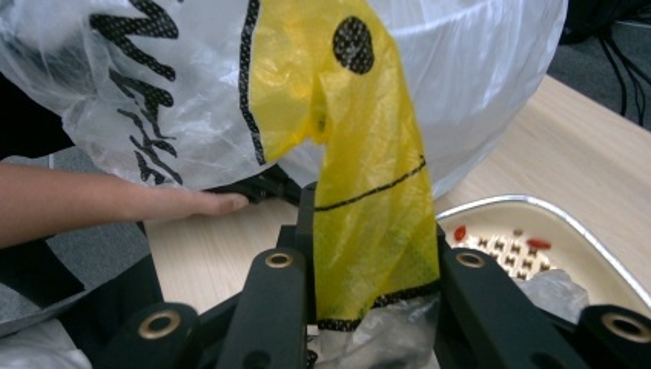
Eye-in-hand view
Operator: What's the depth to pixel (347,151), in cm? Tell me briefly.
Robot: 7.0 cm.
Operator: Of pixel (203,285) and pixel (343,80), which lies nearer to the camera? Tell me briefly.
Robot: Closer: pixel (343,80)
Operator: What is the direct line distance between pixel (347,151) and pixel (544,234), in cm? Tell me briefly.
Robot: They're about 36.7 cm apart.
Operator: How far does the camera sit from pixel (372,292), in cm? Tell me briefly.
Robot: About 7.4 cm.
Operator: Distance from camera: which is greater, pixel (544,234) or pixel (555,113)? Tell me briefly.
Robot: Pixel (555,113) is the more distant one.
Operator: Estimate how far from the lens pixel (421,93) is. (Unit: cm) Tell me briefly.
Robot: The camera is 19.3 cm from pixel (421,93).
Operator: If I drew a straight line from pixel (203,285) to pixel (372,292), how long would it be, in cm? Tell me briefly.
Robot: Close to 32.9 cm.
